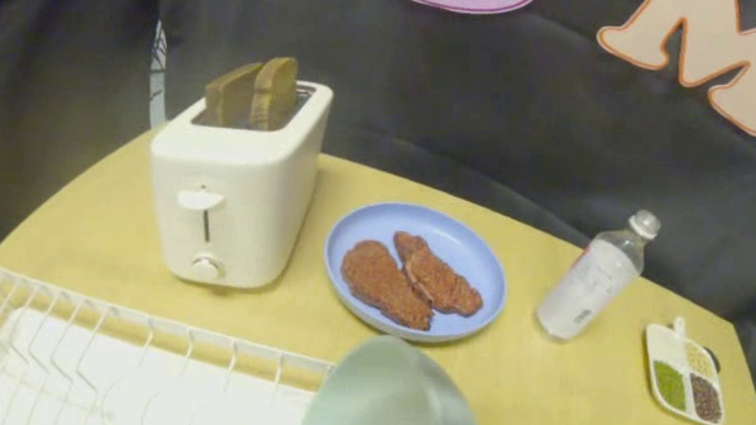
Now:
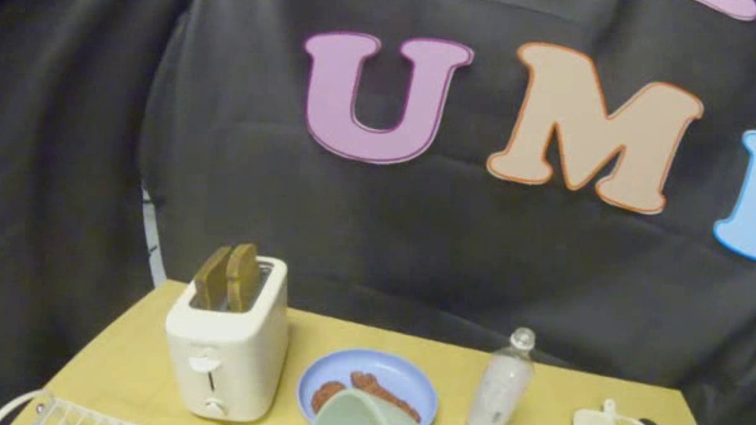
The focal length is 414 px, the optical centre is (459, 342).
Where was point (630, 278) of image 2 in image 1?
[718, 194]
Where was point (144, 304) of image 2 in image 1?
[133, 147]
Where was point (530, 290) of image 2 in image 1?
[603, 179]
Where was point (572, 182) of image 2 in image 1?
[685, 78]
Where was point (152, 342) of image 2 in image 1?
[133, 193]
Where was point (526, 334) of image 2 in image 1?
[649, 219]
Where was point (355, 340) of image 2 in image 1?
[404, 195]
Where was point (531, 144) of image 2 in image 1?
[652, 29]
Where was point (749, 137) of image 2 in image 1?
out of view
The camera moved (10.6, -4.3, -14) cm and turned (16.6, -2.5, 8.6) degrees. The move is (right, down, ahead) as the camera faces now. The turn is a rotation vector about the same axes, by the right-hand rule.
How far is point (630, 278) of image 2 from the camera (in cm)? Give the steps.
In image 1: (718, 194)
Lens distortion: too large to triangulate
Estimated depth ≈ 78.1 cm
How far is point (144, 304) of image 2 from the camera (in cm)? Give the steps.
In image 1: (133, 147)
Lens distortion: too large to triangulate
Estimated depth ≈ 66.5 cm
